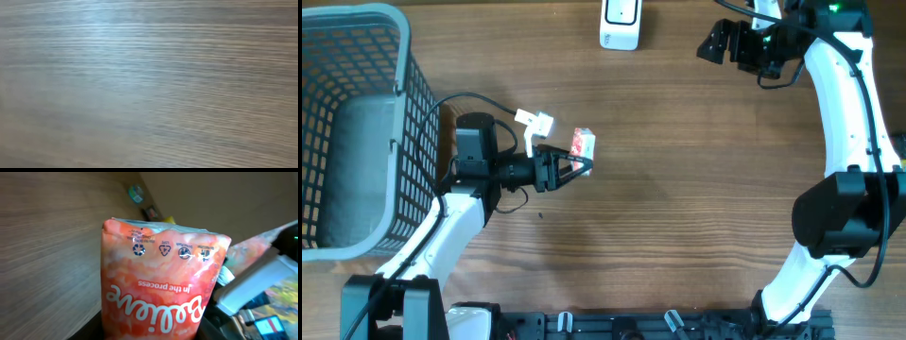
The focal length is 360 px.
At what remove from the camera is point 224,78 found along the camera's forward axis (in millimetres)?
294

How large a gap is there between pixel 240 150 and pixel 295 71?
0.249ft

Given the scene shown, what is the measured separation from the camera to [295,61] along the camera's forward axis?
268mm

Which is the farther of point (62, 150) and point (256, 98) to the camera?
point (62, 150)

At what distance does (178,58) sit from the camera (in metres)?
0.312

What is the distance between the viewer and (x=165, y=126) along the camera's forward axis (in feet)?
1.056

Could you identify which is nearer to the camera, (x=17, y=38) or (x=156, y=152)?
(x=156, y=152)

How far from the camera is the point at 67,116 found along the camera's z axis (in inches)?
14.73

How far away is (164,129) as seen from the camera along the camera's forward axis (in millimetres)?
323

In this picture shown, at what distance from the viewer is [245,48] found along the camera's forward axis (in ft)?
0.933

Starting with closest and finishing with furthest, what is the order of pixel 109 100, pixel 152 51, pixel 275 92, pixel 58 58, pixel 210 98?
pixel 275 92 < pixel 210 98 < pixel 152 51 < pixel 109 100 < pixel 58 58

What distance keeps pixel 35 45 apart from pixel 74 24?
6.0 centimetres

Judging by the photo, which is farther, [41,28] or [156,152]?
[41,28]

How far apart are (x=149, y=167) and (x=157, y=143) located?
0.026m

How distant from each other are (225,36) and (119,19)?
104 millimetres

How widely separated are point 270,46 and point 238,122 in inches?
2.60

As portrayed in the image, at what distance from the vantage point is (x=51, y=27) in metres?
0.377

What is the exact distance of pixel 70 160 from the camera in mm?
376

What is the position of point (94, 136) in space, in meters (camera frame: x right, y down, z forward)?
(-0.056, 0.054, 0.360)

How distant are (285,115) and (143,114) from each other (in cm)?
12.4

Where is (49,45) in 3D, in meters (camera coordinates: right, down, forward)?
(-0.107, -0.042, 0.380)

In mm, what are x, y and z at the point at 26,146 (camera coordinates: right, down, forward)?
(-141, 72, 406)

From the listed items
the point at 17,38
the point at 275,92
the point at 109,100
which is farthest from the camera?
the point at 17,38
